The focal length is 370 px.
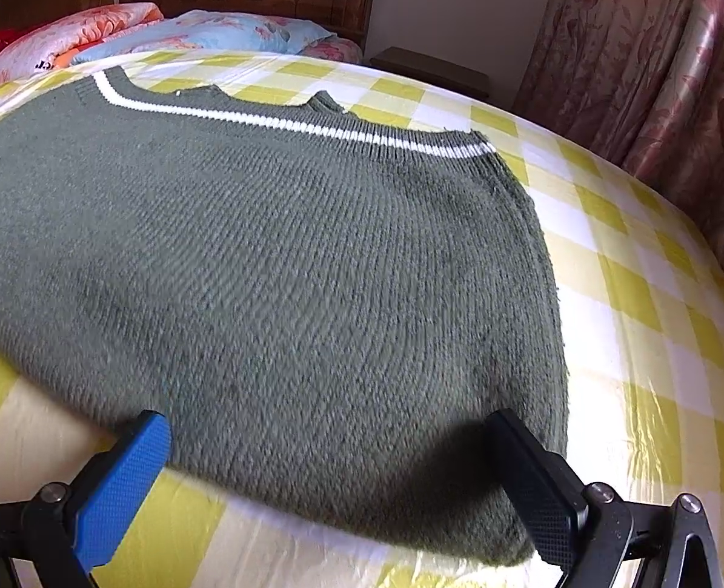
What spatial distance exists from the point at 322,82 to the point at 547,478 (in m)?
0.41

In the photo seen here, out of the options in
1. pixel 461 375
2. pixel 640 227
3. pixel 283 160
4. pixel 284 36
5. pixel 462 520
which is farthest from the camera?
pixel 284 36

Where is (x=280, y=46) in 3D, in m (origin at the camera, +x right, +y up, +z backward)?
(-0.248, 0.824, -1.024)

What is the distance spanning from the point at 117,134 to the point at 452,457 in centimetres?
26.9

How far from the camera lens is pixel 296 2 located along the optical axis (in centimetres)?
130.4

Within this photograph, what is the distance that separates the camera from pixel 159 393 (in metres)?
0.11

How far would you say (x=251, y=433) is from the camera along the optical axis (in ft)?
0.36

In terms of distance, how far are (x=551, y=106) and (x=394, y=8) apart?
3.006 ft

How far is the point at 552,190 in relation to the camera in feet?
0.98

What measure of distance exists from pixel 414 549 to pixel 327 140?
223 millimetres

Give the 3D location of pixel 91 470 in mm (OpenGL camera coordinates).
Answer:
(-64, -43, -65)

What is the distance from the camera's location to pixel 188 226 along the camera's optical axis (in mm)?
149

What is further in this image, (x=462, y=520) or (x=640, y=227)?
(x=640, y=227)

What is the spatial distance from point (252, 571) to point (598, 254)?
0.29 metres

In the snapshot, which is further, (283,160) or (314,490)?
(283,160)

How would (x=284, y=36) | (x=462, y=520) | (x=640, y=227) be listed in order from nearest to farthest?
(x=462, y=520)
(x=640, y=227)
(x=284, y=36)

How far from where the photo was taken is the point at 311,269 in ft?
0.48

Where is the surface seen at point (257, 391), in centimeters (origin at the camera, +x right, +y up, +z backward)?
(-3.4, -3.2, -11.5)

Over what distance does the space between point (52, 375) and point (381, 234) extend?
5.98 inches

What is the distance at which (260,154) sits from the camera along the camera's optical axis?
194mm

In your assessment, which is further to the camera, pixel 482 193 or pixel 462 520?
pixel 482 193

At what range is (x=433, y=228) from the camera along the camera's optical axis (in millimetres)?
175

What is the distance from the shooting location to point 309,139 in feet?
0.72
